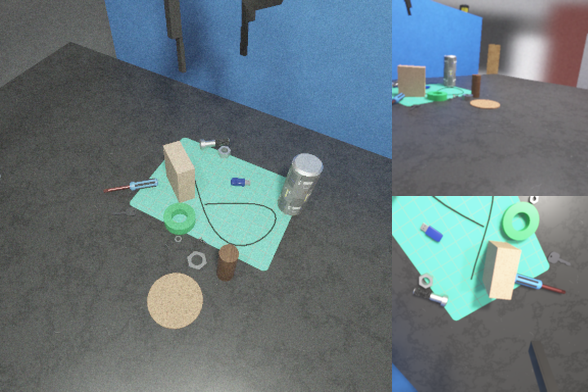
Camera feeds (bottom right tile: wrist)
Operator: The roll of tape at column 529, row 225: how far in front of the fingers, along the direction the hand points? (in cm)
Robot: Roughly 26.6 cm ahead of the tips.
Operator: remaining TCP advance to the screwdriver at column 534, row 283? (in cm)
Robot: About 24.2 cm along the axis.
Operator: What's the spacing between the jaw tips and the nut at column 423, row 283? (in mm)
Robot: Around 271 mm to the nut at column 423, row 283.
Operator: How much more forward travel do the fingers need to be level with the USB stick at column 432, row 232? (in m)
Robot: Roughly 0.262 m.
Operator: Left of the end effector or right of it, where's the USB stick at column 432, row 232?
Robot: The answer is left.
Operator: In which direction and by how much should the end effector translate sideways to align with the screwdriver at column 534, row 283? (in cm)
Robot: Looks like 13.8 cm to the right.
